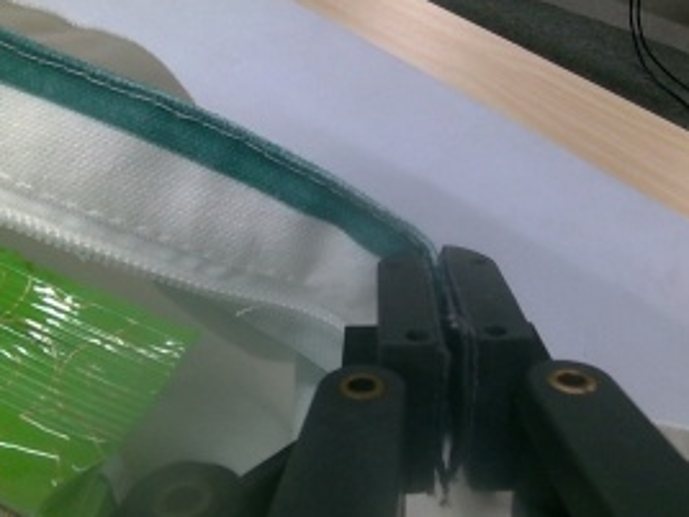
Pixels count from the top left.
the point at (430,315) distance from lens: 3in.
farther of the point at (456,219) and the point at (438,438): The point at (456,219).
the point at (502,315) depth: 3in.
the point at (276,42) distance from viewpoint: 13in.
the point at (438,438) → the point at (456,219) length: 7in.
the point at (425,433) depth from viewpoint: 3in.
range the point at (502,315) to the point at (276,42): 12in.
